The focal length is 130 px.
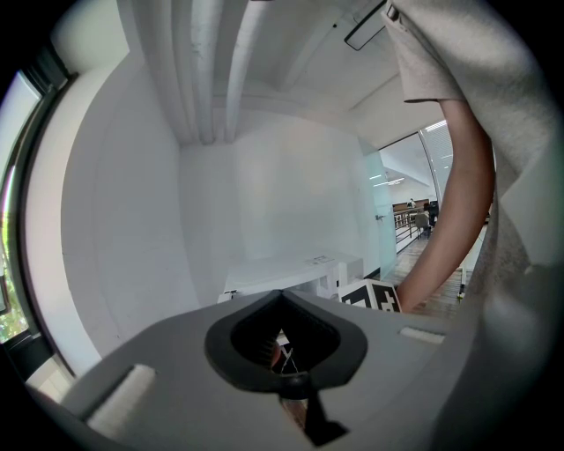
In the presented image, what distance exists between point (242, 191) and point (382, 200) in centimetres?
219.8

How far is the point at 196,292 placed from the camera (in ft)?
3.171

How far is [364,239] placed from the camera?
5.473ft

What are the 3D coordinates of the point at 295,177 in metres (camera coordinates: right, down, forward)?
(0.139, -0.490, 1.318)

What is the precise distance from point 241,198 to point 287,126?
1.018 m

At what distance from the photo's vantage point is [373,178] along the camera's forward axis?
6.035 feet

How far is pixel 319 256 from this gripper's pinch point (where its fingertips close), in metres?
0.403

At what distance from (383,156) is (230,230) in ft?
10.143

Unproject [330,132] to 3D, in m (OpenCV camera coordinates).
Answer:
(0.659, -1.277, 1.557)

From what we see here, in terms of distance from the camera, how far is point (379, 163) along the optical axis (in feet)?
6.443

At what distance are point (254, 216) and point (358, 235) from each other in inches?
53.39

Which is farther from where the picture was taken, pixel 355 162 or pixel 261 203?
pixel 355 162

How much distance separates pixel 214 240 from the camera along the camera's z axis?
41.29 inches

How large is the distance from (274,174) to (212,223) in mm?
723

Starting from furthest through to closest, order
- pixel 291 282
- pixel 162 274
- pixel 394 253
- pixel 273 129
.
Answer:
1. pixel 394 253
2. pixel 273 129
3. pixel 162 274
4. pixel 291 282

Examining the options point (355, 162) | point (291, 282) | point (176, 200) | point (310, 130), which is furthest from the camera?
point (355, 162)

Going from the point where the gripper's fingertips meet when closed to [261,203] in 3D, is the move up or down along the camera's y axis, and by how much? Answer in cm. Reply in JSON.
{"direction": "up", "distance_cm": 24.5}

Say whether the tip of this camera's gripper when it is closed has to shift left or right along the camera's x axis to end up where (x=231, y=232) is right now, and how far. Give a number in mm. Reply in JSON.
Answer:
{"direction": "left", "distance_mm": 444}

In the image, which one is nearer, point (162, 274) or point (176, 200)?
point (162, 274)

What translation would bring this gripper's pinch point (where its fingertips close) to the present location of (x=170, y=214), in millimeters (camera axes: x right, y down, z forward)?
(-794, -127, 664)

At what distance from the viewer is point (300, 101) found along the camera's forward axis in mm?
1424

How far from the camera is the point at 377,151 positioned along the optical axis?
198.8cm

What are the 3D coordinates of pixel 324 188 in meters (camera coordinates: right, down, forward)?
(0.485, -0.422, 1.445)

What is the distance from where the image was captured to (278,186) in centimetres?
125.3

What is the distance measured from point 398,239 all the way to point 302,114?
3481mm

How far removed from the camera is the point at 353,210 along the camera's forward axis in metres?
1.607

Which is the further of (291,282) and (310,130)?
(310,130)
